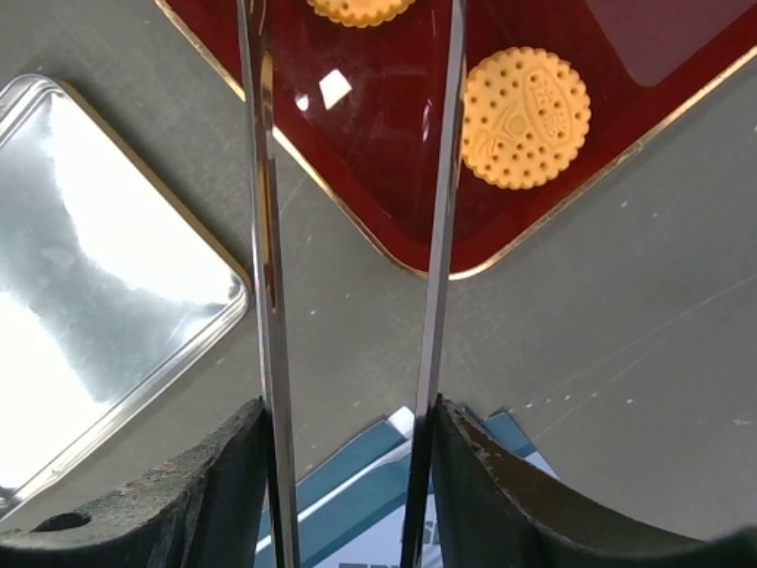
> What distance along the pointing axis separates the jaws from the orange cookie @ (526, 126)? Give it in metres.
0.103m along the approach axis.
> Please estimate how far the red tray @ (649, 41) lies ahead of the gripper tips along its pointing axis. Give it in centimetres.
That'd be 12.5cm.
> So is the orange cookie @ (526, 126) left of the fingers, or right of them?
Going by the photo, right.
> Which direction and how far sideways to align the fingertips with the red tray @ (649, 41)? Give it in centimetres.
Around 10.4cm to the right.
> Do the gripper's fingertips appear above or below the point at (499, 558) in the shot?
In the shot, the gripper's fingertips are above the point at (499, 558).
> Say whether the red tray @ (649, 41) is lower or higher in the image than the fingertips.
In the image, the red tray @ (649, 41) appears higher than the fingertips.
